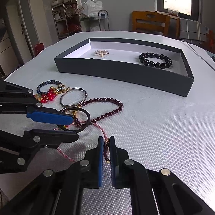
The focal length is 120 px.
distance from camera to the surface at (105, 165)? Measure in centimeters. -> 11.7 centimeters
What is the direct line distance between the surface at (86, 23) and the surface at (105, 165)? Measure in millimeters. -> 1562 millimeters
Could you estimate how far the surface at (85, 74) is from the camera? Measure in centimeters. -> 24.4 centimeters
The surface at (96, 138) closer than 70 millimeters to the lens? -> No
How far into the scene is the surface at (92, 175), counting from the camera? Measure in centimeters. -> 6.9 centimeters
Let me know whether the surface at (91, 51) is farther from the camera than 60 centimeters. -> No
